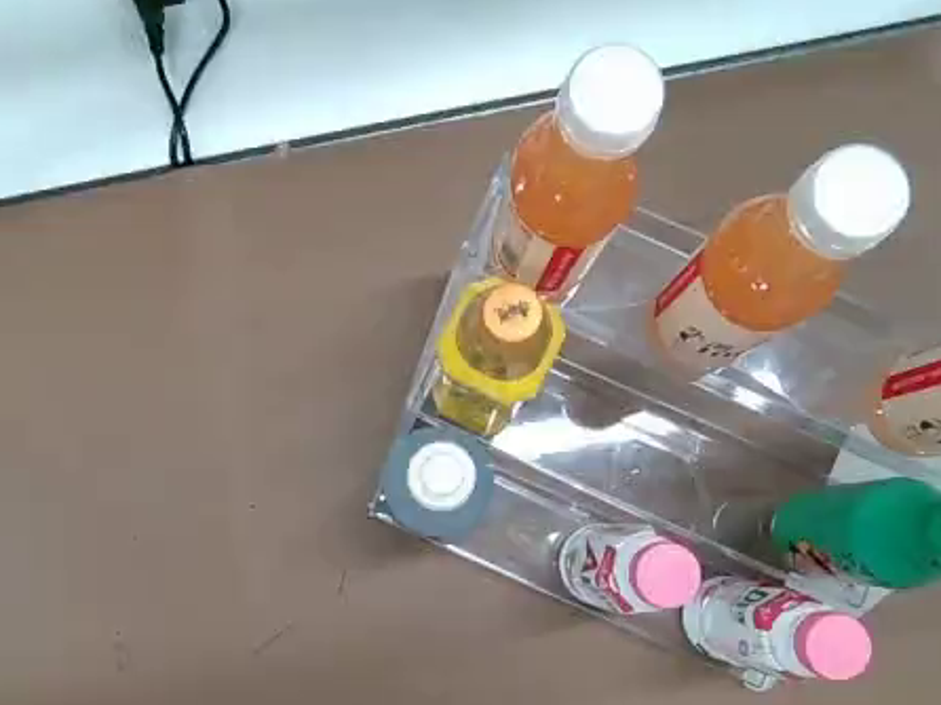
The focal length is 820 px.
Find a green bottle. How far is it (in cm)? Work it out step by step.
Pixel: (891, 532)
Edges: (914, 480), (914, 585)
Size in the image = 585 - 480 = 105 px
Physical size ≈ 5.9 cm
Depth = focal length · physical size / size in the image = 820 · 5.9 / 105 = 46.1 cm
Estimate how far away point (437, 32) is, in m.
0.721
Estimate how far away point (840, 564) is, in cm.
49.9
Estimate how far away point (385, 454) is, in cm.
69.1
